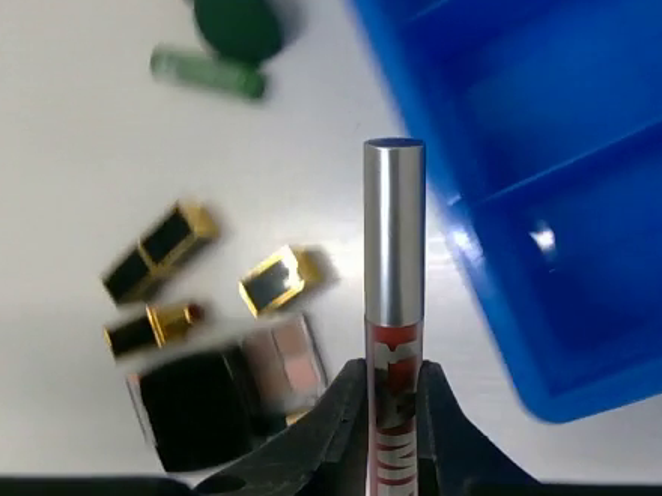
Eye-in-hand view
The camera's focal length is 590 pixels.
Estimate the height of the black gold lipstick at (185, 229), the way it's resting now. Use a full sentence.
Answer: As it sits, the black gold lipstick at (185, 229) is 20 mm tall.
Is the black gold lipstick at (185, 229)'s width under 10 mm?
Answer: Nope.
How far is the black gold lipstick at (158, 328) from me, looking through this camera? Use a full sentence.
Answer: The black gold lipstick at (158, 328) appears at a camera distance of 342 mm.
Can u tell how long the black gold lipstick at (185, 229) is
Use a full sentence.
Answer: Based on the photo, the length of the black gold lipstick at (185, 229) is estimated at 78 mm.
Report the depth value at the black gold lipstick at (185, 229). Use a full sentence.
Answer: The black gold lipstick at (185, 229) appears at a camera distance of 330 mm.
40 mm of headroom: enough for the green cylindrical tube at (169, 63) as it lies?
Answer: Yep.
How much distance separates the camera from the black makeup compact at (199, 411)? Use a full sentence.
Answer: The black makeup compact at (199, 411) appears at a camera distance of 326 mm.
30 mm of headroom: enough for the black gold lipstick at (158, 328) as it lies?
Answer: Yep.
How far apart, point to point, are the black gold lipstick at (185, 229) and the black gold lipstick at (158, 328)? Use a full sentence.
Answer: From the black gold lipstick at (185, 229) to the black gold lipstick at (158, 328) it is 61 mm.
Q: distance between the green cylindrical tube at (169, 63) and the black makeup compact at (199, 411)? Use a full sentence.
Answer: Between the green cylindrical tube at (169, 63) and the black makeup compact at (199, 411), the distance is 195 mm.
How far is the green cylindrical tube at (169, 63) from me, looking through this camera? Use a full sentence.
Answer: Measured from the camera, the green cylindrical tube at (169, 63) is 329 mm away.
